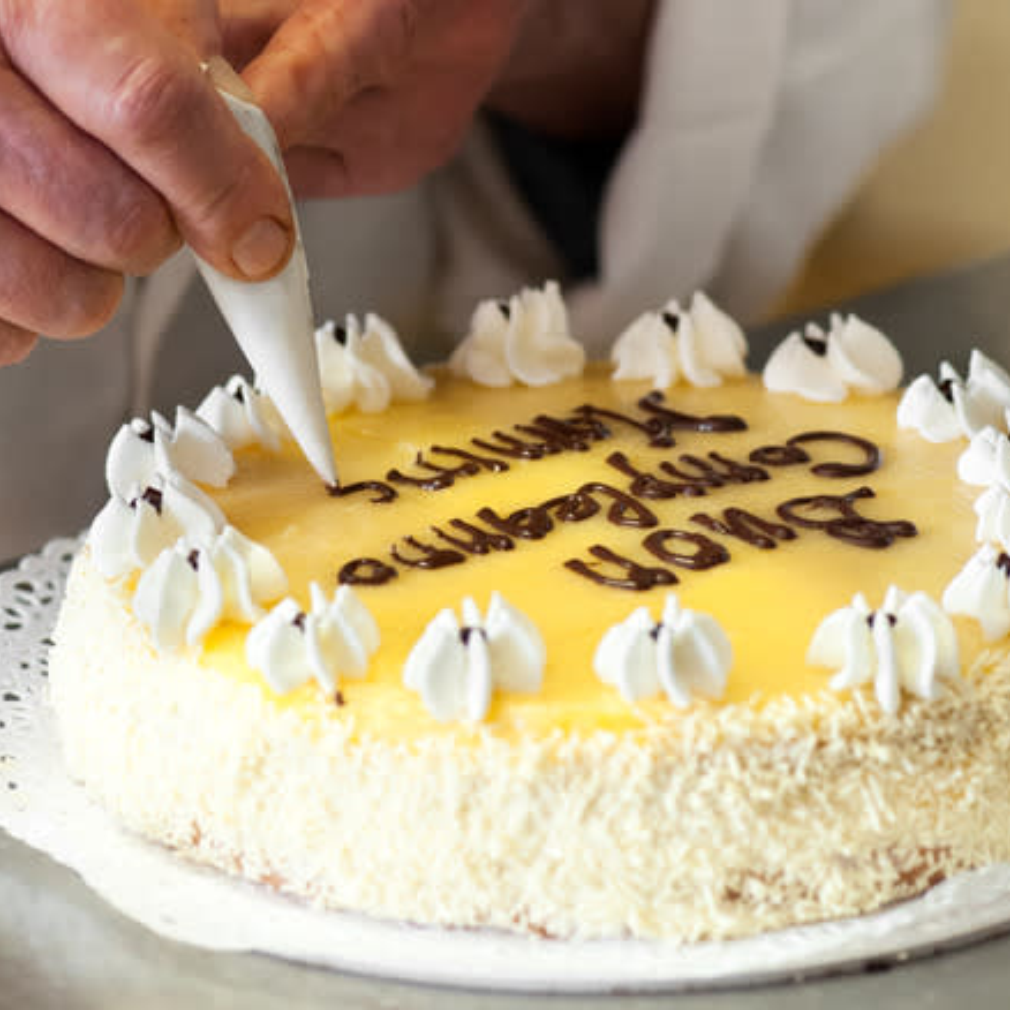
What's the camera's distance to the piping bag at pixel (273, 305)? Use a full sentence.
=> The range from the camera to the piping bag at pixel (273, 305) is 71.4cm.
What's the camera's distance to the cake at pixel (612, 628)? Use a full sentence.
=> The range from the camera to the cake at pixel (612, 628) is 65.1cm.
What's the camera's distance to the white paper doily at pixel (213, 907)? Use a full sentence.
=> The range from the camera to the white paper doily at pixel (213, 907) is 65.1cm.
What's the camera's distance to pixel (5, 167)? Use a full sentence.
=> The range from the camera to pixel (5, 167) is 66.4cm.
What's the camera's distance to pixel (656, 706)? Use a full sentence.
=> The range from the camera to pixel (656, 706) is 63.8cm.
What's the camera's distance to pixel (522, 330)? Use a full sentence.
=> The range from the camera to pixel (522, 330) is 83.4cm.
